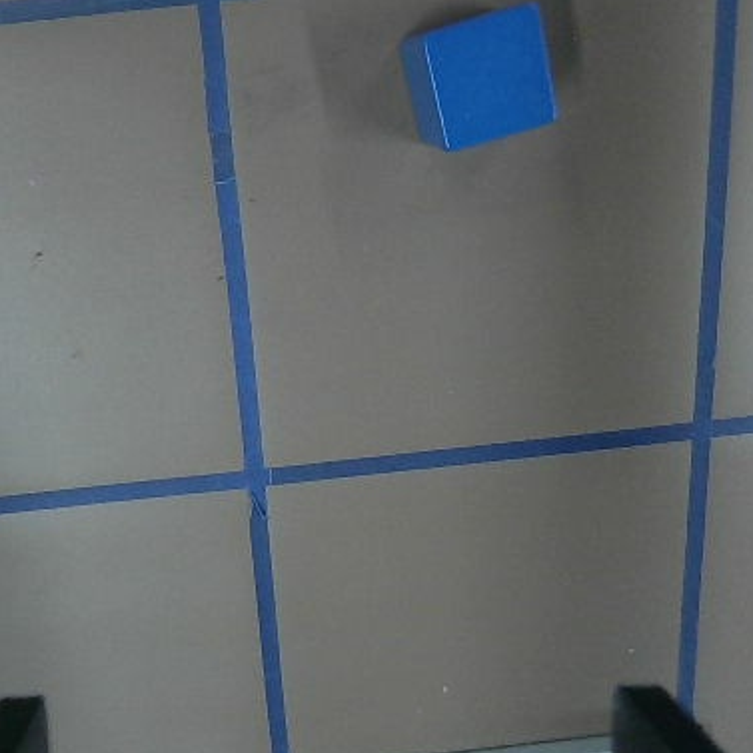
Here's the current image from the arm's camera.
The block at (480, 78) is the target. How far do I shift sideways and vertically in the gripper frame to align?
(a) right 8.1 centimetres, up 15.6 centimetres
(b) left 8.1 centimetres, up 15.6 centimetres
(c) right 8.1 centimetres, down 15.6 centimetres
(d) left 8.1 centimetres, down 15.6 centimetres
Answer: a
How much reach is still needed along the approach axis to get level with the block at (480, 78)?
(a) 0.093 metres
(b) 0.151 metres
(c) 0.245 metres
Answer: c
